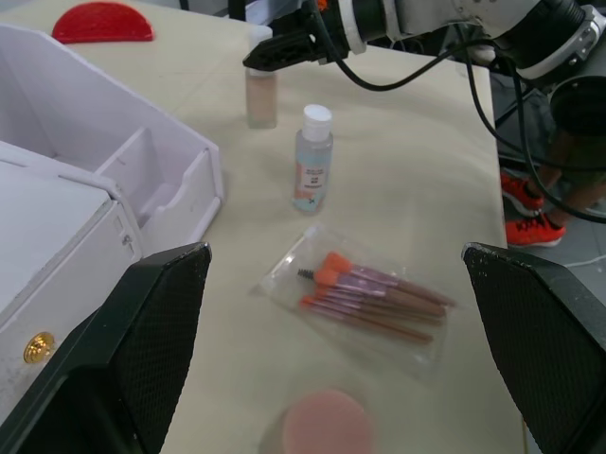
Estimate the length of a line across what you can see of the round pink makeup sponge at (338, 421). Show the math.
Physical span ≈ 5.4 cm
Endpoints: (284, 421), (369, 421)
Span in the image = 369 − 284 = 85 px
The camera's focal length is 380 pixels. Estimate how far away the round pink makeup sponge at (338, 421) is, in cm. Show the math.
Distance from the camera = focal length × physical span / span in the image = 380 × 5.4 / 85 = 24.1 cm
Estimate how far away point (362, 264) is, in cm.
32.5
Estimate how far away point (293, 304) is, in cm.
29.6
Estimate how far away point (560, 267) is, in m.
0.073
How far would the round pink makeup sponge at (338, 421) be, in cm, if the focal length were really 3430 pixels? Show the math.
Distance from the camera = focal length × physical span / span in the image = 3430 × 5.4 / 85 = 217.9 cm
